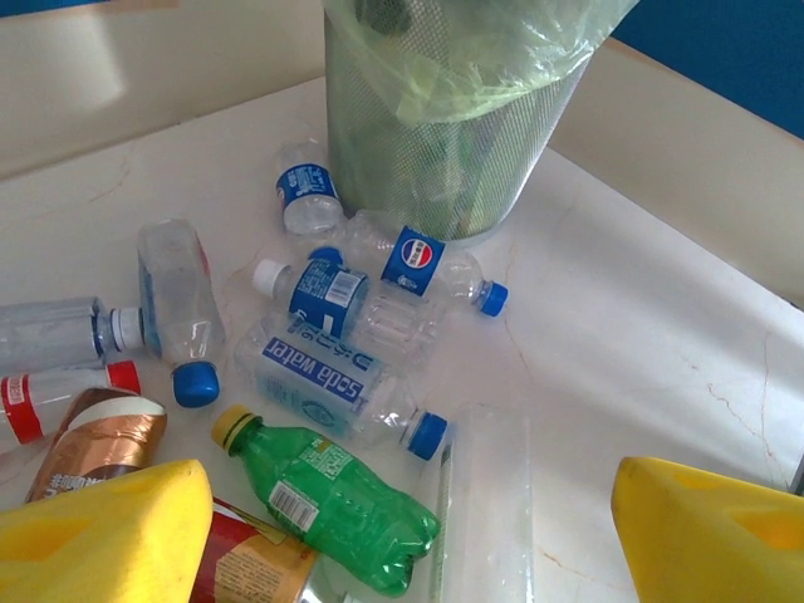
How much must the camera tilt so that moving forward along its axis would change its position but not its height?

Around 51°

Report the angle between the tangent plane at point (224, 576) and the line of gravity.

Around 77°

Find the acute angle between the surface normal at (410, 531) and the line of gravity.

Around 11°

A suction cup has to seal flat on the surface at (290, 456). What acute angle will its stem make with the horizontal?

Around 69°

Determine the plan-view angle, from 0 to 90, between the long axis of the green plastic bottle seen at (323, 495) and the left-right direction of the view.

Around 31°

